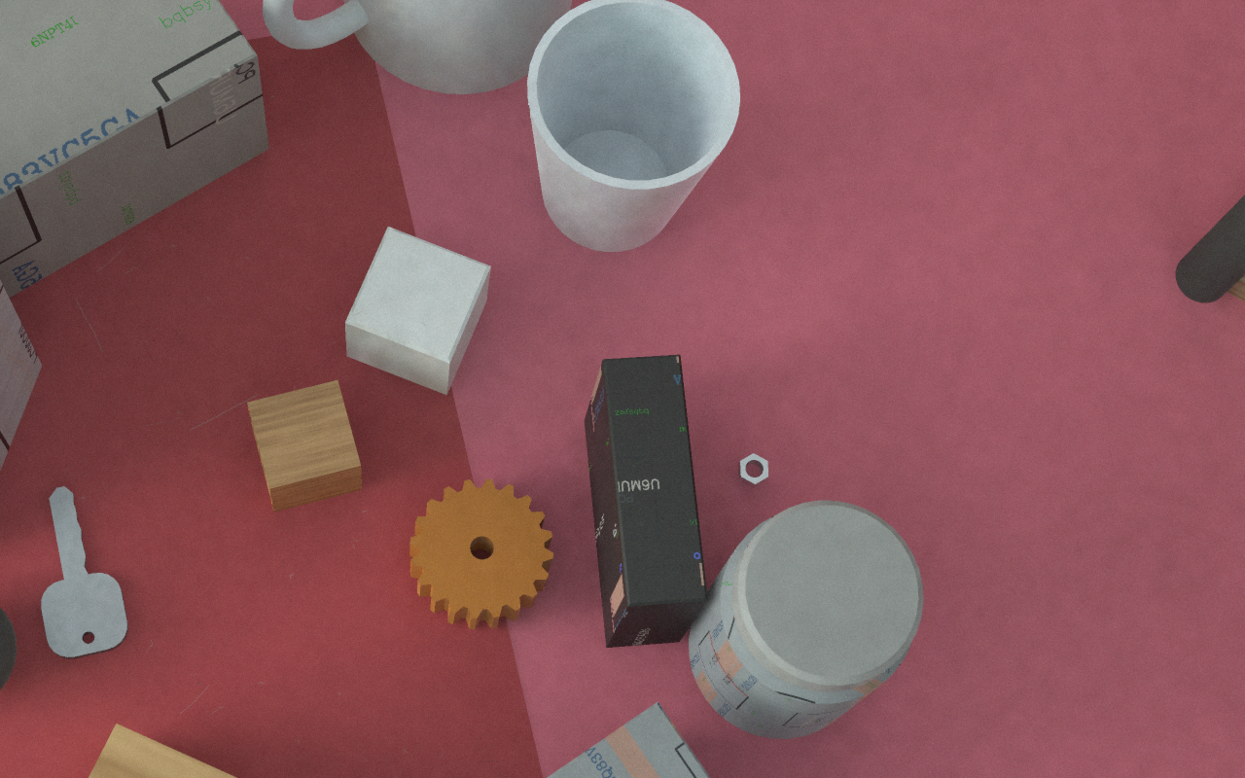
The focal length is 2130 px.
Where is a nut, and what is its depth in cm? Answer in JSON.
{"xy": [760, 464], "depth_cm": 73.5}
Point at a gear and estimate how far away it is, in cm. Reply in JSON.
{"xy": [491, 533], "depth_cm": 70.2}
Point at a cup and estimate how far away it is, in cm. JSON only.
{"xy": [627, 117], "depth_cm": 75.8}
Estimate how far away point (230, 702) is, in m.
0.695
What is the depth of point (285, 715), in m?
0.695
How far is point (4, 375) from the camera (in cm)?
67.9
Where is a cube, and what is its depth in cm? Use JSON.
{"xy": [305, 445], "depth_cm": 69.2}
